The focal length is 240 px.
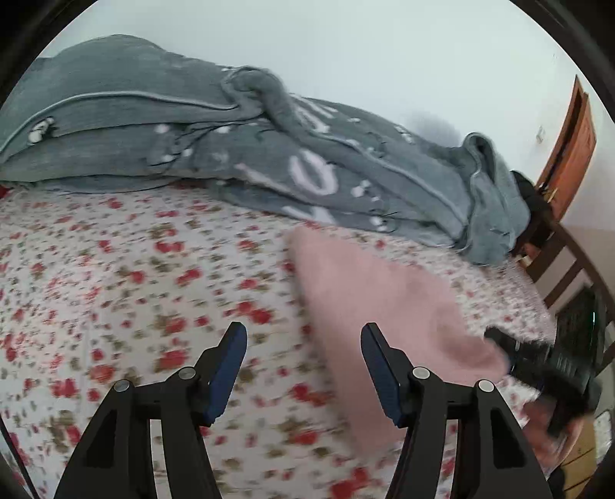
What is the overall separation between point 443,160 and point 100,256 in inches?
34.94

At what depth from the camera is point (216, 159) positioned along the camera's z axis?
318mm

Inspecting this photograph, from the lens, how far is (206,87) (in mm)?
298

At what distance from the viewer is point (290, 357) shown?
220 millimetres

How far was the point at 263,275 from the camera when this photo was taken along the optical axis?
0.298 metres

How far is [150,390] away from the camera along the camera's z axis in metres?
0.063

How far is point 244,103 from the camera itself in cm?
32.6

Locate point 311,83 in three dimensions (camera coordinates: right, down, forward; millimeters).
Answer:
(22, -522, 524)

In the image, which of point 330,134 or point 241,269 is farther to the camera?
point 330,134

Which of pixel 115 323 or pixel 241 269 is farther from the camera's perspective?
pixel 241 269

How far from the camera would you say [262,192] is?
388 mm

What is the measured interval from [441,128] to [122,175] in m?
0.963

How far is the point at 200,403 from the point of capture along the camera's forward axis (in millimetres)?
62

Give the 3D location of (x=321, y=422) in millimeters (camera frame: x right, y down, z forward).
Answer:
(16, 136, 176)

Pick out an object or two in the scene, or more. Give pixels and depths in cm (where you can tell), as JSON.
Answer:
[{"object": "bare sheet", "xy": [135, 288], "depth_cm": 21.3}, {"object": "wooden door", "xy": [573, 145]}, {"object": "wooden chair", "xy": [549, 256]}]

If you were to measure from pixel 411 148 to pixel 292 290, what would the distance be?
49.8 centimetres

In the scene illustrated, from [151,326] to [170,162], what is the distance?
257 mm

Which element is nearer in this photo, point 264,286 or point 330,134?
point 264,286
